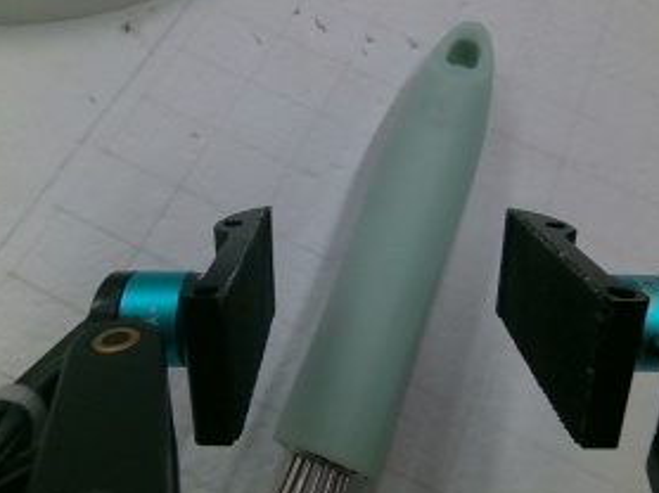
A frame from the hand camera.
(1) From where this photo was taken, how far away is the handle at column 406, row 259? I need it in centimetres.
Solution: Around 11.6 centimetres.
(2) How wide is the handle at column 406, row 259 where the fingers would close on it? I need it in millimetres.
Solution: Roughly 23 millimetres.
